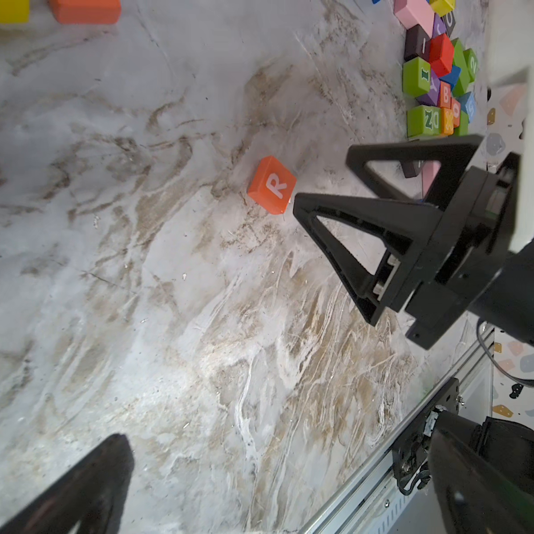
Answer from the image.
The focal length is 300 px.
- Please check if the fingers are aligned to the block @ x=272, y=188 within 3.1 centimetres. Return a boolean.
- False
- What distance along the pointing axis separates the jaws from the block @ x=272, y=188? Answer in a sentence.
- The approach-axis offset between the TCP and the block @ x=272, y=188 is 16.9 centimetres.
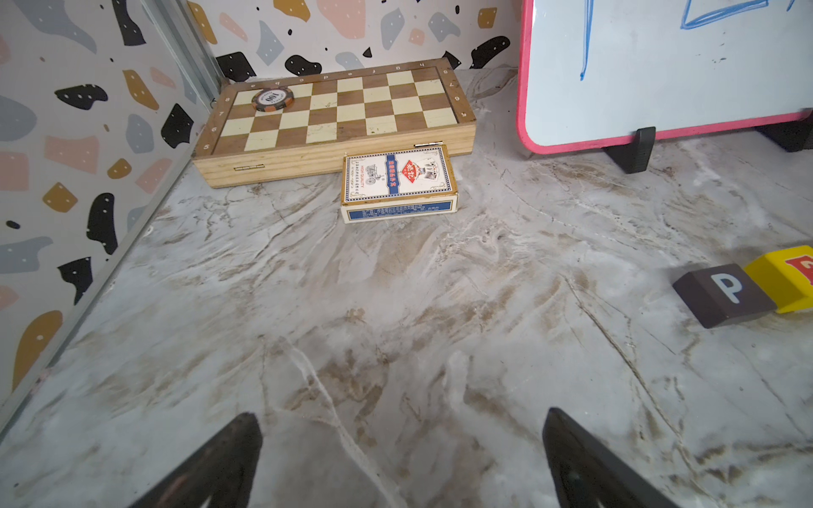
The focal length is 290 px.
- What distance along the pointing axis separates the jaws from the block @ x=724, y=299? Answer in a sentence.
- The approach-axis offset between the TCP and the block @ x=724, y=299 is 7.0 centimetres.
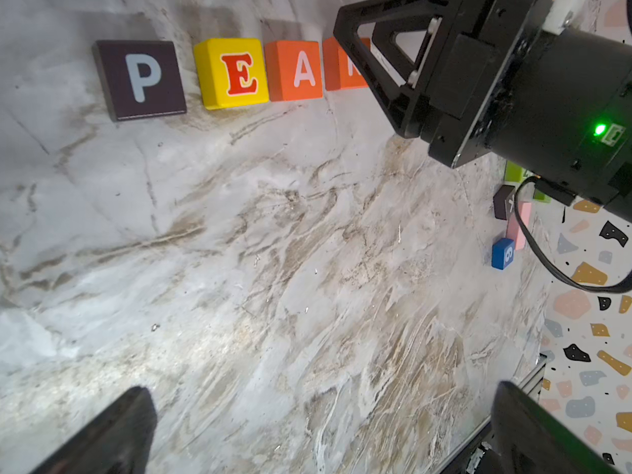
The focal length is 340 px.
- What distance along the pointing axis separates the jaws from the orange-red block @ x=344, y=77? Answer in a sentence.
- The approach-axis offset between the TCP and the orange-red block @ x=344, y=77 is 16.0 centimetres.
